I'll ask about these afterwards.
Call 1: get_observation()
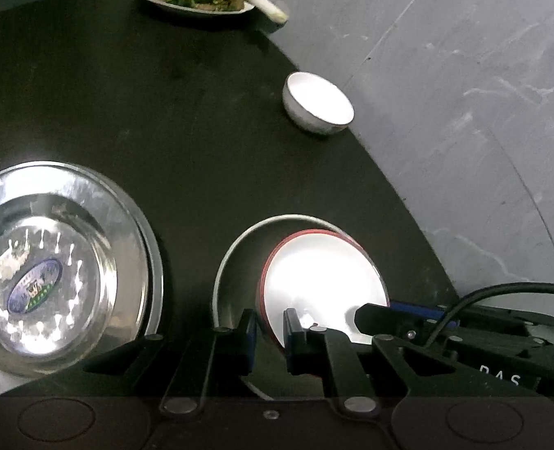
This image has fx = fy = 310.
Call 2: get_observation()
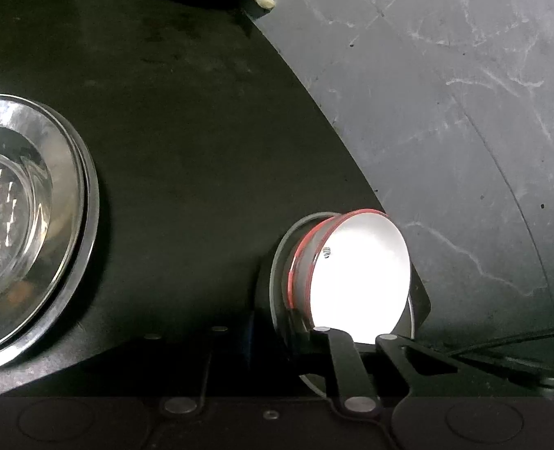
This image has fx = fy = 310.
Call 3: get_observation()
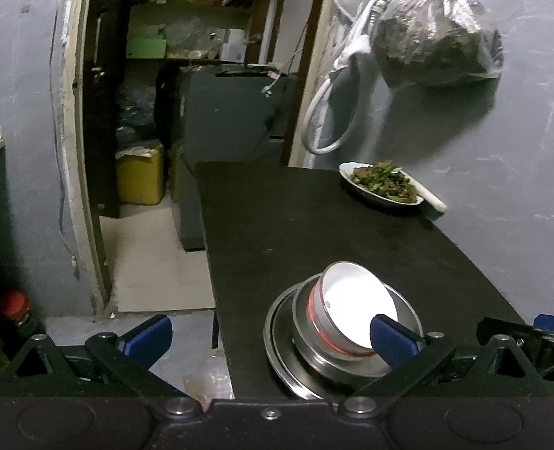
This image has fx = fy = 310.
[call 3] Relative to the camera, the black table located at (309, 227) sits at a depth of 20 in.
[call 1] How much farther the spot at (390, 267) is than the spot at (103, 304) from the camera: 5 in.
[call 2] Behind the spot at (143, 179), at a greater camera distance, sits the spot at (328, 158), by 5 in.
